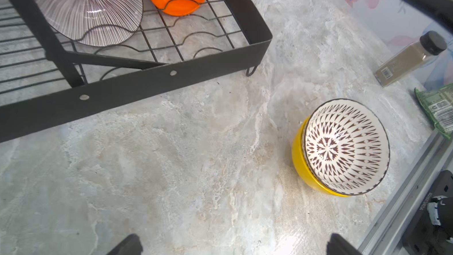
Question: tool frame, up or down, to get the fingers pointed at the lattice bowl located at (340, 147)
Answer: down

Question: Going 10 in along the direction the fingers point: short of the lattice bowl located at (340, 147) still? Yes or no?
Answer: no

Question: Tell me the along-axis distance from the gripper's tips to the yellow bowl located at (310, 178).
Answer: 0.132 m

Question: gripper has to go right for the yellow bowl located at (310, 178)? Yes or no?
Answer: yes

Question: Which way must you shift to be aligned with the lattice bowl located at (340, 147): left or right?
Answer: right

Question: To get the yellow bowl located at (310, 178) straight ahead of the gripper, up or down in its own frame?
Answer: down

